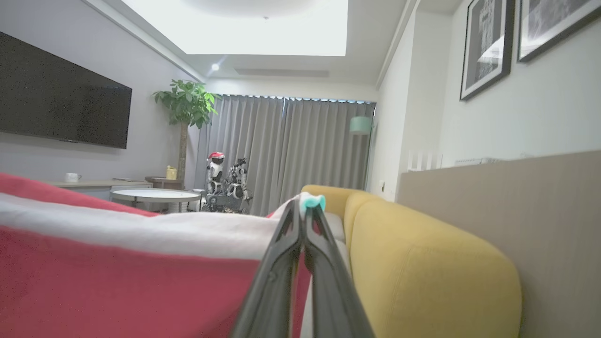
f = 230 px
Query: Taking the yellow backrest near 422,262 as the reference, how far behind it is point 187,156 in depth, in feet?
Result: 10.3
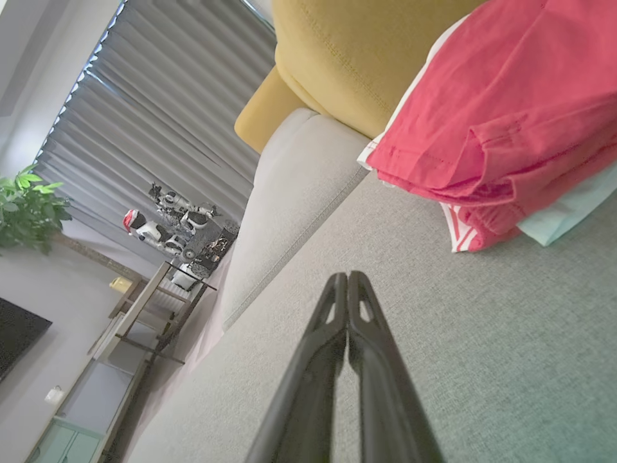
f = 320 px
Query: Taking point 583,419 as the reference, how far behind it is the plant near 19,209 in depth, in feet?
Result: 9.4
